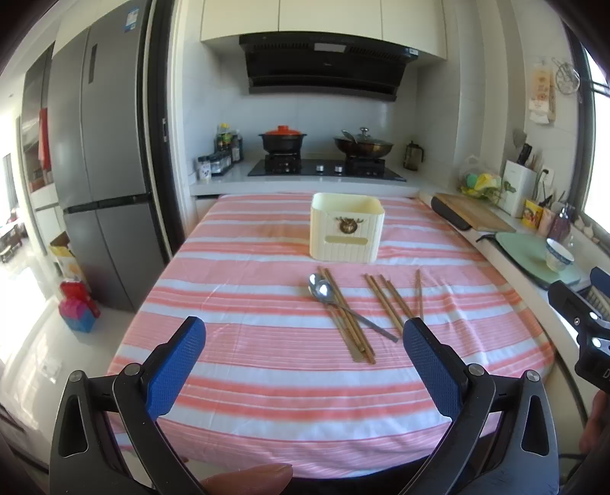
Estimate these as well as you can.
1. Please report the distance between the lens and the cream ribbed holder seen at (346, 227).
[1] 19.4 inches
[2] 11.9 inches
[1] 19.4 inches
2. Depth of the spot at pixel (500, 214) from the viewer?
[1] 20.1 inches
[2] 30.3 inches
[2] 30.3 inches
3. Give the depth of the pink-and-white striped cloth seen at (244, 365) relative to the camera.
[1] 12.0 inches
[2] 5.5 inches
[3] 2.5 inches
[1] 12.0 inches
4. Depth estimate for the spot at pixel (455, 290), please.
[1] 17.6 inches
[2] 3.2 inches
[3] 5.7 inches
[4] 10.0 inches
[1] 17.6 inches
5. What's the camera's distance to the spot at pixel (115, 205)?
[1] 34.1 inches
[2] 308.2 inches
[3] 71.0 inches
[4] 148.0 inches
[1] 34.1 inches
